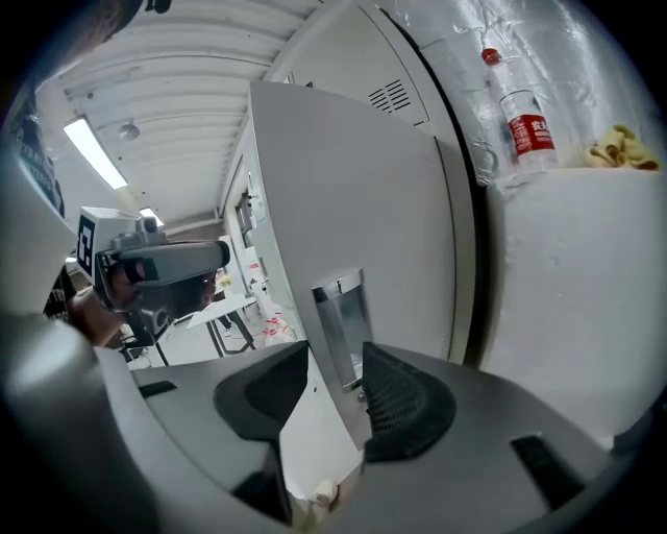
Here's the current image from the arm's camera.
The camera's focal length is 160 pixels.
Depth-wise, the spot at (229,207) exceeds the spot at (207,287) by 3.30 meters.
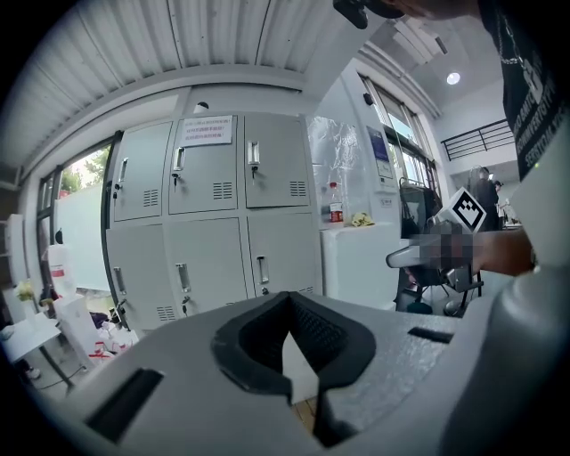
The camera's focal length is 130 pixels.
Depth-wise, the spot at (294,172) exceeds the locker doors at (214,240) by 0.09 meters.
